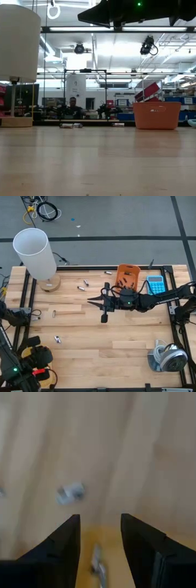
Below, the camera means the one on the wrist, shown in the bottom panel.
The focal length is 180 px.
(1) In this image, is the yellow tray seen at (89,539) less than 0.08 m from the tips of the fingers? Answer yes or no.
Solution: no
